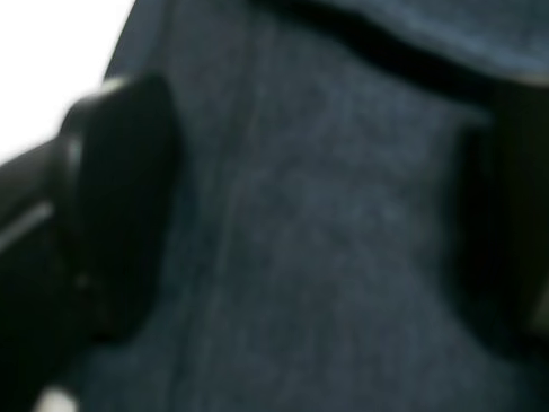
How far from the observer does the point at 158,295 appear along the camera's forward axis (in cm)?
10.8

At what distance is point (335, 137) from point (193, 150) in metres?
0.025

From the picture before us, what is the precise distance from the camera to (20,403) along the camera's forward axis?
8.4 cm

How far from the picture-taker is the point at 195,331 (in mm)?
107

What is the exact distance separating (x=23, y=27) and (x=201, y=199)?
48mm

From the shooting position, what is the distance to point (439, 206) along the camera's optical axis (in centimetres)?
10.7

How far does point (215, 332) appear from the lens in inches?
4.20

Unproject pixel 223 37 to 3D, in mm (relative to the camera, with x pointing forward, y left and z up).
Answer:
(111, 9, 31)

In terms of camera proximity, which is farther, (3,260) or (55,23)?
(55,23)

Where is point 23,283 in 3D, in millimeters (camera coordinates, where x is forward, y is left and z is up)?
(80, 30, -9)

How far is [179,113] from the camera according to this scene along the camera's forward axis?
0.111 meters

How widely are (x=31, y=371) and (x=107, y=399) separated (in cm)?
2.4

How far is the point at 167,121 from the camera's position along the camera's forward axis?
0.105 m

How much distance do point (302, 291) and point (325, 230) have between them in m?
0.011

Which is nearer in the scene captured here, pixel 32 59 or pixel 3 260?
pixel 3 260

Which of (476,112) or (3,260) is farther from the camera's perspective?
(476,112)

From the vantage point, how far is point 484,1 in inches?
4.32

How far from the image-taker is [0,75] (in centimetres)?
12.0

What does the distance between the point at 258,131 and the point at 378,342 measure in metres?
0.042

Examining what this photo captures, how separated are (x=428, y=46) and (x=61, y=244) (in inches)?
2.71

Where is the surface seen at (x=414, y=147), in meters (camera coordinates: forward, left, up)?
(0.109, -0.026, 0.011)
